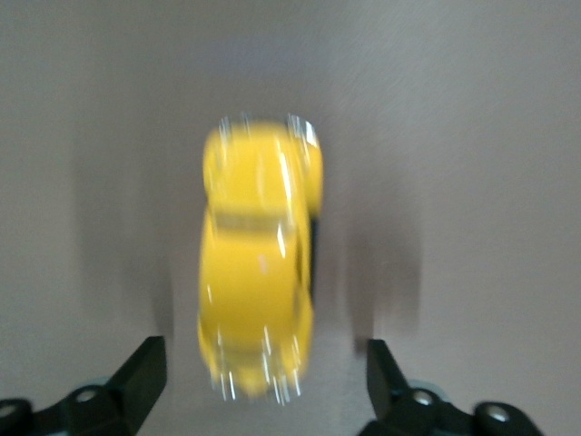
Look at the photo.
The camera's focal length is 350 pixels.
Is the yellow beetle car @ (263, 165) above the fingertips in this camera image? yes
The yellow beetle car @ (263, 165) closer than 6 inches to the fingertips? yes
